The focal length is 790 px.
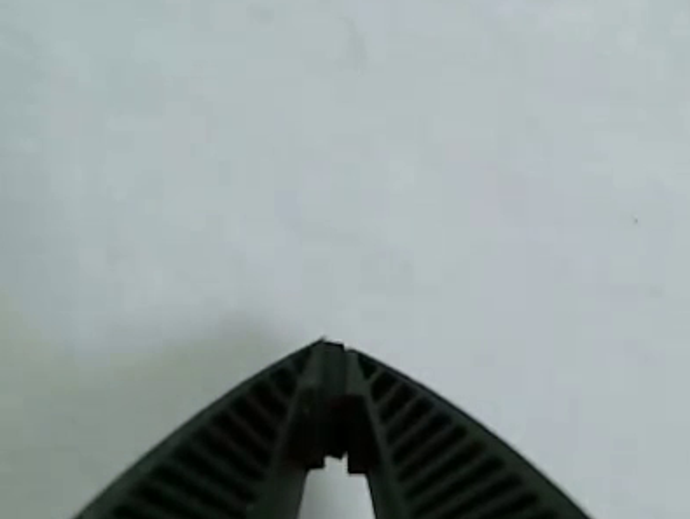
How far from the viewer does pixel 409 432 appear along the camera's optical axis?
106 mm

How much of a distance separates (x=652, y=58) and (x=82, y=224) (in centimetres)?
11.3

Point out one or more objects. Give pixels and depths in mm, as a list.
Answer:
- bare white worktop [404,65]: 152 mm

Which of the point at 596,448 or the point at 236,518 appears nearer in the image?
the point at 236,518

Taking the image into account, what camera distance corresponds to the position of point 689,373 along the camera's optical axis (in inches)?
5.40

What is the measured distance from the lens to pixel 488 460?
9.9cm

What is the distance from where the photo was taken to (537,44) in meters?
0.150

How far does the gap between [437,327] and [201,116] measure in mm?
62

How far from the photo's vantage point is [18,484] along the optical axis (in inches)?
5.87

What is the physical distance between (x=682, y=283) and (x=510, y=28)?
58 mm

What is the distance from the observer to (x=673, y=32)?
146 mm

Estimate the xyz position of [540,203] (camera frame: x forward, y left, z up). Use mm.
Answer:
(145, -36, 10)

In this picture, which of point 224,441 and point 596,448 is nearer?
point 224,441

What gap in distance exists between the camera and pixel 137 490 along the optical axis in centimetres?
9.6

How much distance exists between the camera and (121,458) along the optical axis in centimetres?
14.8

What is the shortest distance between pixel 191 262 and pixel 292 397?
0.145ft

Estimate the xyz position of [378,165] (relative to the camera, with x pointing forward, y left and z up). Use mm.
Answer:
(150, -6, 18)
